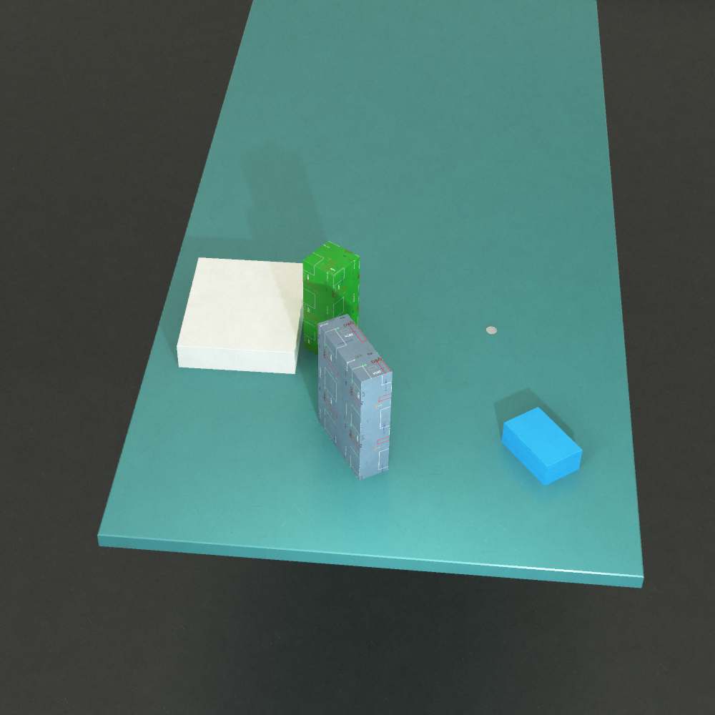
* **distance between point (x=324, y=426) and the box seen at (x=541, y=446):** 0.37 meters
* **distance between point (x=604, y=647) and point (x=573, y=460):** 1.02 meters
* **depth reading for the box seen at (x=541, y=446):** 2.31 meters
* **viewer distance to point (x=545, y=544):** 2.22 meters
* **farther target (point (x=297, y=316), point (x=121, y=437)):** point (x=121, y=437)
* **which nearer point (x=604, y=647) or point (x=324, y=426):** point (x=324, y=426)
